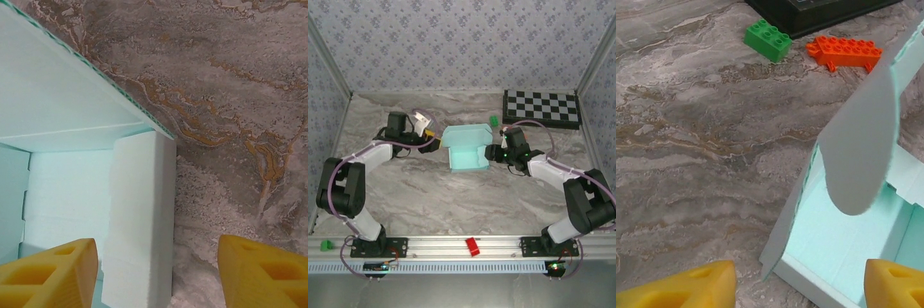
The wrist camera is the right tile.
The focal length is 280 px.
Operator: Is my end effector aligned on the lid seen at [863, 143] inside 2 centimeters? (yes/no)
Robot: no
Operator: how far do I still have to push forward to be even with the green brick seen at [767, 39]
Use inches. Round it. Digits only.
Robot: 11
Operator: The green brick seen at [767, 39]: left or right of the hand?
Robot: left
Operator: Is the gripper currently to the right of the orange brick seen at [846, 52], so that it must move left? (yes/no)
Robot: no
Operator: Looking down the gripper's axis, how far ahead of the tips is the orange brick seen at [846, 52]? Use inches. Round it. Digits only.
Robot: 13
